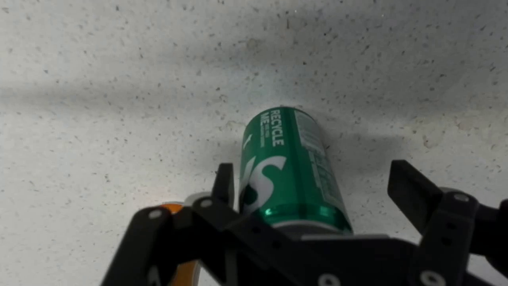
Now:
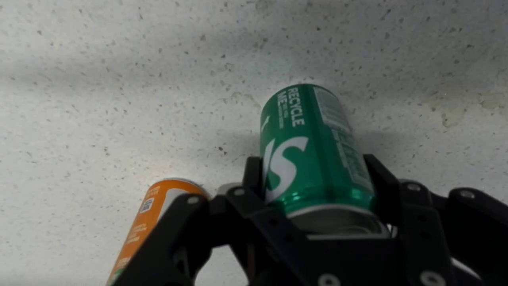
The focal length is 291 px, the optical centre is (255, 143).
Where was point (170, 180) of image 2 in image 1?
[168, 203]
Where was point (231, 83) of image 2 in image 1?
[226, 113]
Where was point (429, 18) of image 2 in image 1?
[404, 52]
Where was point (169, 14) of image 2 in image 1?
[167, 53]
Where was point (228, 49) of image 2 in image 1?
[222, 82]
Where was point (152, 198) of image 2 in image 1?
hidden
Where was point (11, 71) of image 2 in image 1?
[18, 106]
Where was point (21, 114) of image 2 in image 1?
[25, 145]
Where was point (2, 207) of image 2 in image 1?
[3, 235]
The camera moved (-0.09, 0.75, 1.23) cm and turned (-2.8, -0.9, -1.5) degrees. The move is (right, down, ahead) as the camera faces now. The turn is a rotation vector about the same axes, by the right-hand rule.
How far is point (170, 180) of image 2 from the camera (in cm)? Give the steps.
Match in image 1: (168, 203)
Lens distortion: small
Without the rotation = (168, 203) rotated by (2.8, 0.9, 1.5) degrees = (172, 186)
Shift in y = 186 - 180 = 6 px, too small to triangulate
Depth by eye ≈ 24.2 cm
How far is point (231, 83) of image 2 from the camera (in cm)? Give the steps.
Match in image 1: (226, 113)
Lens distortion: small
Without the rotation = (226, 113) rotated by (2.8, 0.9, 1.5) degrees = (231, 98)
Shift in y = 98 - 83 = 15 px
Pixels from centre = 98 - 143 = -45 px
Depth = (focal length · move down - pixels from centre · move ahead) / shift = (291 · 0.75 - (-45) · 1.23) / 15 = (218.25 - (-55.35)) / 15 = 273.6 / 15 = 18.2 cm
